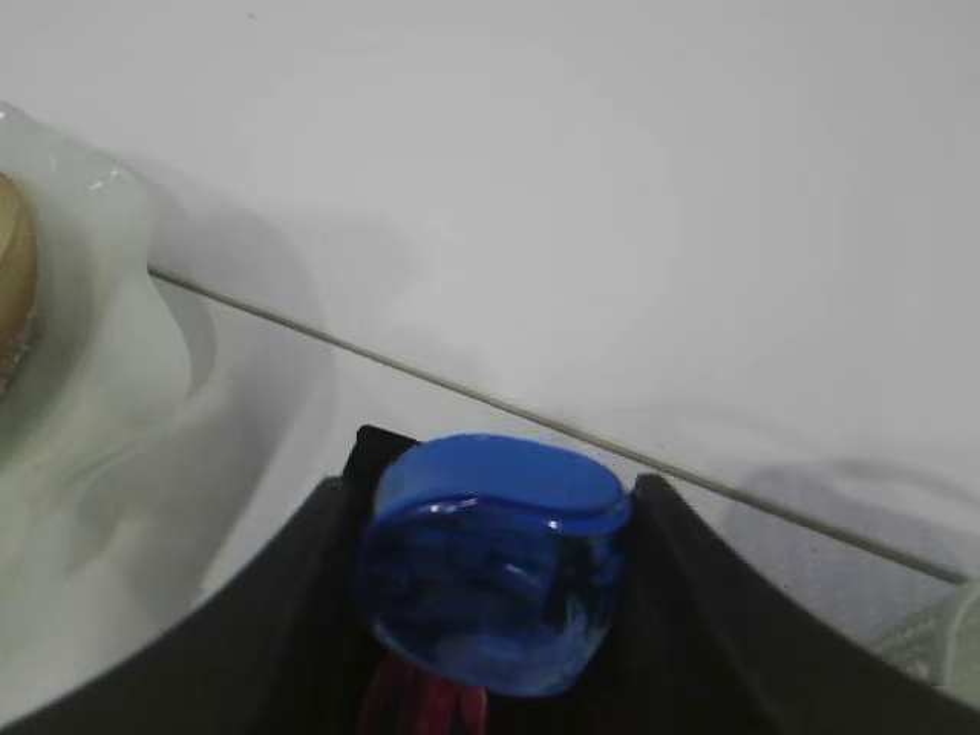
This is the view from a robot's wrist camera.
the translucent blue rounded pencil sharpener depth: 103mm.
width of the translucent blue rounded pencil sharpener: 37mm.
